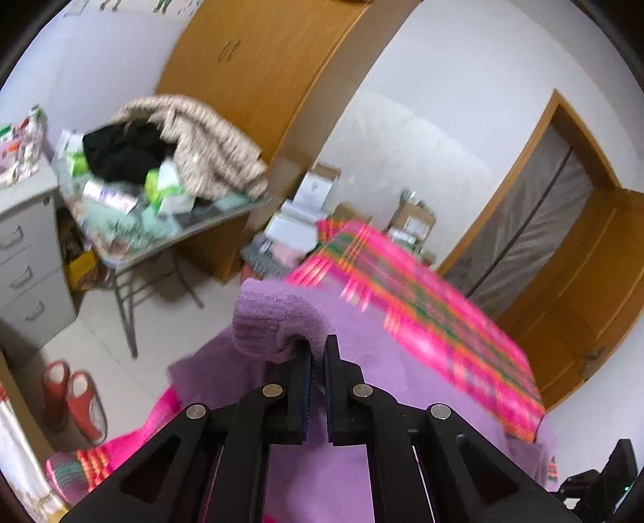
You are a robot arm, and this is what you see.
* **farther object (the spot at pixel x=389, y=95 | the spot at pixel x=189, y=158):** spot at pixel x=389, y=95
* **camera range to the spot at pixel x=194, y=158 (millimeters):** 493
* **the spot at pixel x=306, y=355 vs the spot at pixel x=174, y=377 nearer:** spot at pixel x=306, y=355
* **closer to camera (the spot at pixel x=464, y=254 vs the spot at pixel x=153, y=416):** spot at pixel x=153, y=416
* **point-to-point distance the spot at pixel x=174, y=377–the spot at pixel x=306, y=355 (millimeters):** 110
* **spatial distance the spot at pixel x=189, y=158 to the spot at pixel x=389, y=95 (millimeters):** 1129
